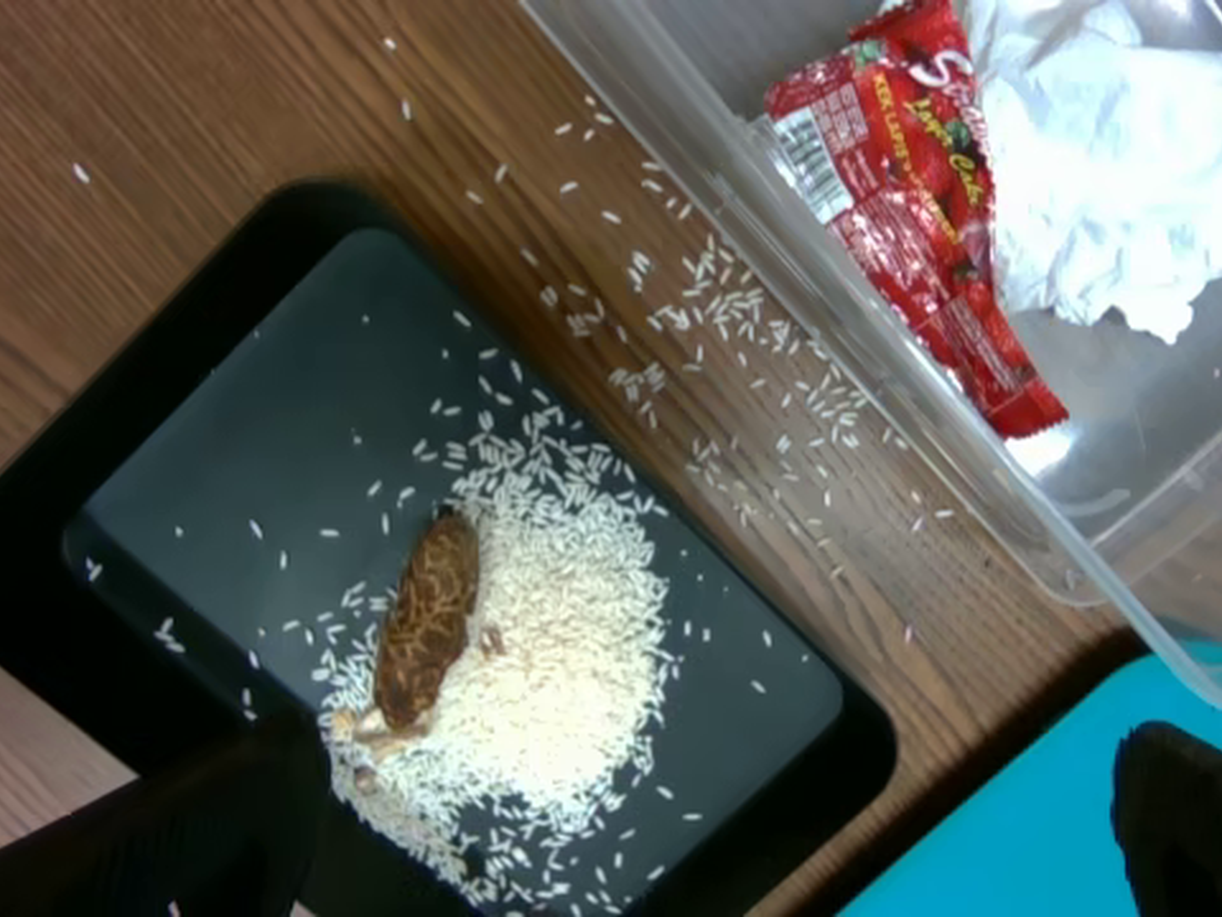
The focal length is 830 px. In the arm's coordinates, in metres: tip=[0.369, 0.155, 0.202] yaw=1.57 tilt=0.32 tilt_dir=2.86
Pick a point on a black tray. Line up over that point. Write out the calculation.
Black tray: at (250, 411)
Where the gripper would land: (672, 470)
Error right in the picture ≈ -0.144 m
Error up in the picture ≈ 0.022 m
Picture right, in the arm's axes = (cos(yaw), sin(yaw)) = (cos(1.57), sin(1.57)) = (0.001, 1.000)
Picture up, in the arm's axes = (-sin(yaw), cos(yaw)) = (-1.000, 0.001)
Move = error right × picture right + error up × picture up = -0.144 × (0.001, 1.000) + 0.022 × (-1.000, 0.001) = (-0.022, -0.144) m
Target = tip + move = (0.369, 0.155) + (-0.022, -0.144) = (0.347, 0.011) m
Length of the move = √((-0.022)² + (-0.144)²) = 0.146 m
Lined up before the move (within 0.02 m)? 0.146 ≥ 0.02, so no
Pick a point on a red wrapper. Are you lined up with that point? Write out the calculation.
Red wrapper: at (879, 126)
Where the gripper would land: (672, 470)
Error right in the picture ≈ 0.061 m
Error up in the picture ≈ 0.111 m
Picture right, in the arm's axes = (cos(yaw), sin(yaw)) = (cos(1.57), sin(1.57)) = (0.001, 1.000)
Picture up, in the arm's axes = (-sin(yaw), cos(yaw)) = (-1.000, 0.001)
Move = error right × picture right + error up × picture up = 0.061 × (0.001, 1.000) + 0.111 × (-1.000, 0.001) = (-0.111, 0.061) m
Target = tip + move = (0.369, 0.155) + (-0.111, 0.061) = (0.258, 0.216) m
Length of the move = √((-0.111)² + 0.061²) = 0.127 m
Lined up (within 0.02 m)? 0.127 ≥ 0.02, so no
